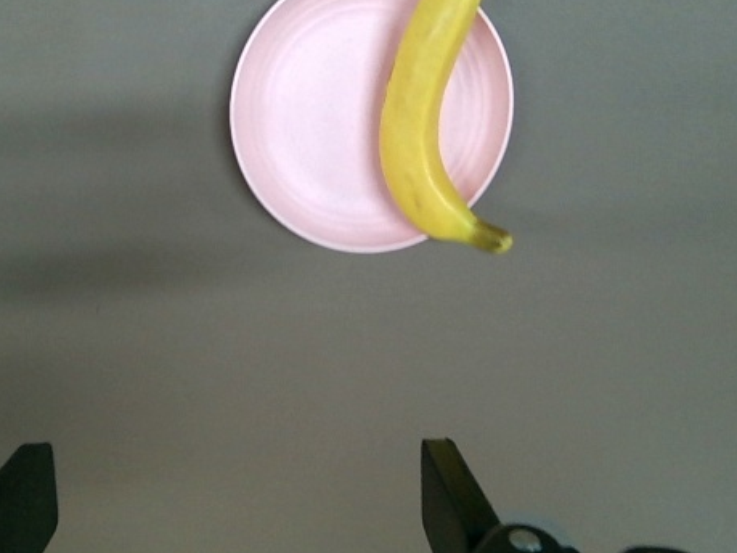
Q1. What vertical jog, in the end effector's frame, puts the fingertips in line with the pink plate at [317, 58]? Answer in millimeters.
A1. It's 143 millimeters up in the gripper's frame.

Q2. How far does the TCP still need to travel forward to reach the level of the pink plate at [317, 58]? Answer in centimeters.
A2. About 28 centimeters along the axis.

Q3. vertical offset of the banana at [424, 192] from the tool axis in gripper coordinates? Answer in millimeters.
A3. You'd move 53 millimeters up.

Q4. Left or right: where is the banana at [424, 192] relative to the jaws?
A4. Looks like right.

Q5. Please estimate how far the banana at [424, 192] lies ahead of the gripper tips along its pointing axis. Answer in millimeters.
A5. I'd say 262 millimeters.

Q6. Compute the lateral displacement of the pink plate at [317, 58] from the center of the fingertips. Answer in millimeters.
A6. It's 39 millimeters to the right.

